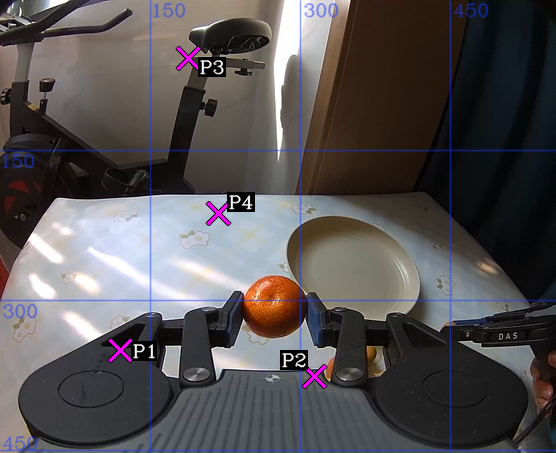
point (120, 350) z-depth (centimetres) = 6.4
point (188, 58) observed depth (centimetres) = 75.2
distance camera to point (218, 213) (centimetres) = 42.0
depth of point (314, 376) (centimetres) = 6.1
